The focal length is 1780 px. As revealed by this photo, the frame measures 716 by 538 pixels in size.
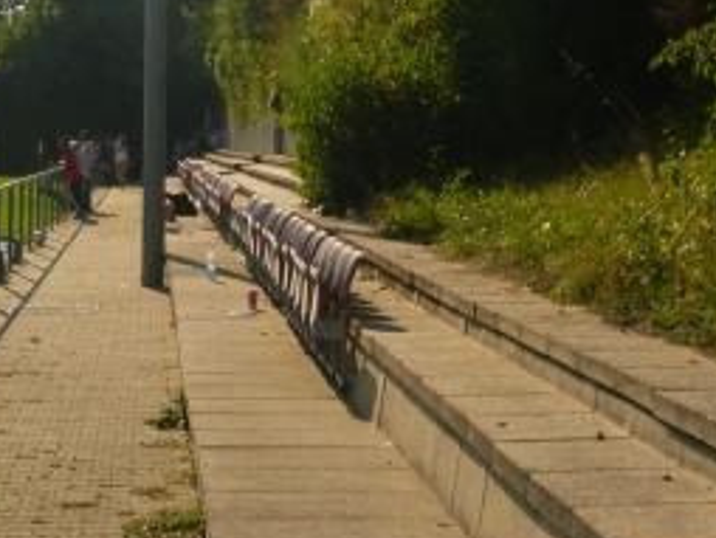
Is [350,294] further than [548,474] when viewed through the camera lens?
Yes

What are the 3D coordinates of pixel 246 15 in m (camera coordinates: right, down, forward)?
(-2.66, -6.05, 42.43)

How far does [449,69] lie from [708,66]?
5945 millimetres

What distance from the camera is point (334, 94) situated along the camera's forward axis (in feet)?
51.3

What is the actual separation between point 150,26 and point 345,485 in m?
11.9

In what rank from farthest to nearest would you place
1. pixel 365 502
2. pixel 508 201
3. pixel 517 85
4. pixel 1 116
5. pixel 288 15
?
pixel 1 116, pixel 288 15, pixel 517 85, pixel 508 201, pixel 365 502

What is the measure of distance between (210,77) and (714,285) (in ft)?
185

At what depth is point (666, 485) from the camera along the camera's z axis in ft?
15.4

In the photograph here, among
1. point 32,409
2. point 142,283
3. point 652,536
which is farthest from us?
point 142,283

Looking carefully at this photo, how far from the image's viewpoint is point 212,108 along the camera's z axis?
63.6m

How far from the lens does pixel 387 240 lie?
12692 millimetres

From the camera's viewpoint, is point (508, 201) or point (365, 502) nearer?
point (365, 502)

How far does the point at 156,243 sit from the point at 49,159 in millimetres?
41370

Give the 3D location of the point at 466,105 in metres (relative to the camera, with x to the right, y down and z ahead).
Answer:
(0.90, -1.36, 14.86)

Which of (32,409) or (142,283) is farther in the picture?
(142,283)

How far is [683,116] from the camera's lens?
40.2ft

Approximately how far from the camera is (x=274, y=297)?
13697 millimetres

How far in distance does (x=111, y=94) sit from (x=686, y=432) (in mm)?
58017

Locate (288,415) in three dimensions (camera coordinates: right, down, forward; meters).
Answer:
(-0.34, 0.72, 8.70)

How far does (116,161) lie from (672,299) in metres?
44.4

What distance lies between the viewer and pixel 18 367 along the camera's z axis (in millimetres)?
11247

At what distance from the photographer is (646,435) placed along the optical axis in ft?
17.8

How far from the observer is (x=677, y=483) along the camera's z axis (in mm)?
4735
